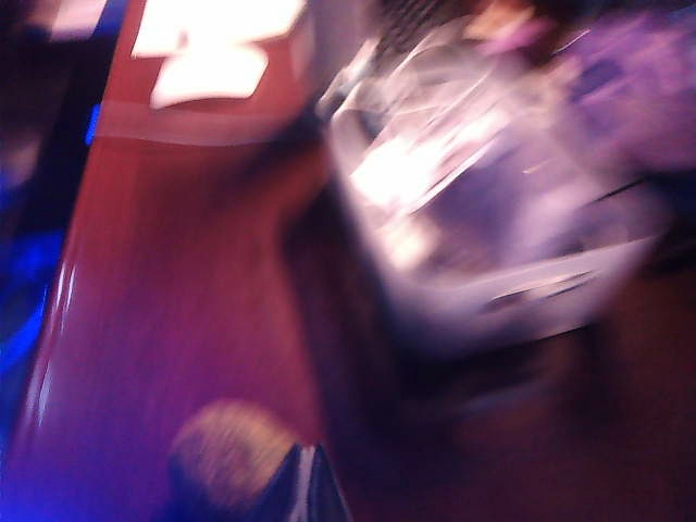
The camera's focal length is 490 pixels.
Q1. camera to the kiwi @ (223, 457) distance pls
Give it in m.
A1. 0.227 metres.

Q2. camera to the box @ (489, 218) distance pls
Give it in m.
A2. 0.290 metres.

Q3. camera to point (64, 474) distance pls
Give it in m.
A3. 0.276 metres.

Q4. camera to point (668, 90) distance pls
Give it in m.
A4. 0.367 metres.

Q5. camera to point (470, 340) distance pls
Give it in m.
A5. 0.305 metres.

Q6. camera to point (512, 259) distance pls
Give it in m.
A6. 0.277 metres.

